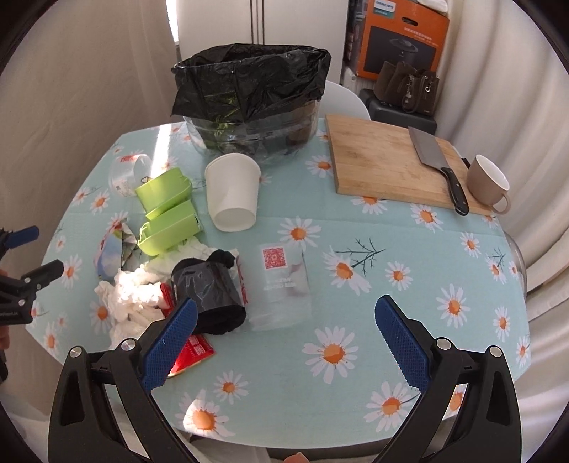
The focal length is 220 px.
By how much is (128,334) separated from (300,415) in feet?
0.644

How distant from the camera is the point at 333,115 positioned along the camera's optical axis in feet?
1.439

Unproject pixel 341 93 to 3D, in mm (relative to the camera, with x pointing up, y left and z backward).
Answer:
(373, -150, -468)

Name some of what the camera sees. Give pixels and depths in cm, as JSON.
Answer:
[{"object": "littered tabletop", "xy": [356, 249], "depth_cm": 27.1}]

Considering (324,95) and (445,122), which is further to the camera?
(445,122)

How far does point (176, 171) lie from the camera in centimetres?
31.0

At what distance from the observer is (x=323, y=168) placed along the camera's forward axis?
0.356m

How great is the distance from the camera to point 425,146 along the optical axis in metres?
0.385

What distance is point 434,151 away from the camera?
1.244ft

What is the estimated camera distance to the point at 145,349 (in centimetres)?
6.3

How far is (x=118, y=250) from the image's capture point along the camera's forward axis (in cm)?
22.8

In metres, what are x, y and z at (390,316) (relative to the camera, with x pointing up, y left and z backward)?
(-0.038, -0.052, -0.092)

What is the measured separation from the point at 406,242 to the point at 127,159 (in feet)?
1.478

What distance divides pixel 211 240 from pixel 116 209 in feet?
0.716

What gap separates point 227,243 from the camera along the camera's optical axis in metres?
0.275

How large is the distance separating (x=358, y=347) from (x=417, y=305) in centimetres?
9.5

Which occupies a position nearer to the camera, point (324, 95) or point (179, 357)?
point (179, 357)

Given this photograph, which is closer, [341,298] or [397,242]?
[341,298]
